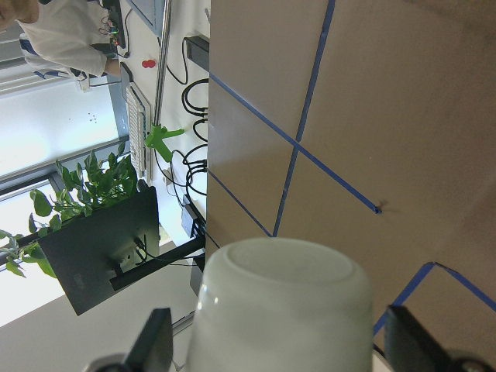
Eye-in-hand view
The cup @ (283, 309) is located 4 cm from the end effector's fingertips.
